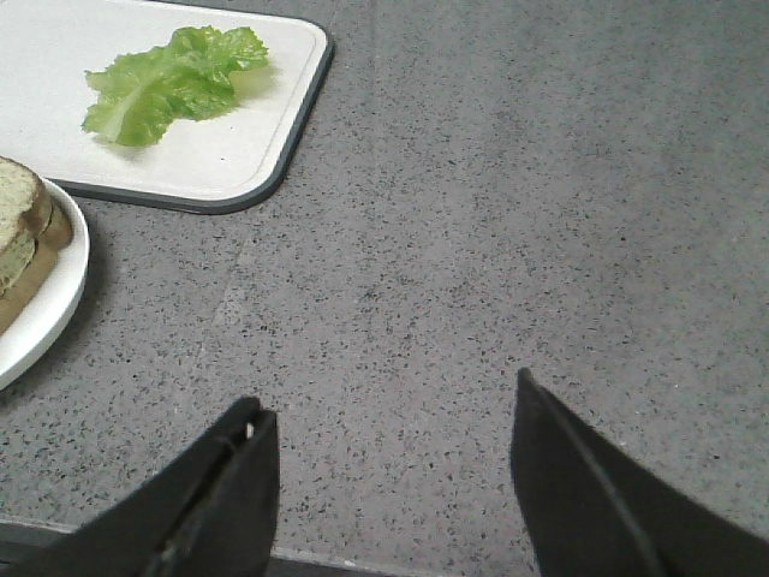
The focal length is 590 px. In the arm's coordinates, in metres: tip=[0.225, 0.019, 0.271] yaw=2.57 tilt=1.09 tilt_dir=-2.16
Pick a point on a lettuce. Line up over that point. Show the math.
Lettuce: pixel (168, 83)
Where the gripper would land: below the image
Gap right in the image ≈ -0.154 m
Gap up in the image ≈ 0.340 m
Image right, in the arm's axes = (cos(yaw), sin(yaw)) = (cos(2.57), sin(2.57)) = (-0.841, 0.541)
Image up, in the arm's axes = (-sin(yaw), cos(yaw)) = (-0.541, -0.841)
Move = gap right × image right + gap up × image up = -0.154 × (-0.841, 0.541) + 0.340 × (-0.541, -0.841) = (-0.054, -0.369) m
Goal = tip + move = (0.225, 0.019) + (-0.054, -0.369) = (0.171, -0.350) m
Distance to move = √((-0.054)² + (-0.369)²) = 0.373 m
Lined up to begin with (within 0.02 m)? 0.373 ≥ 0.02, so no
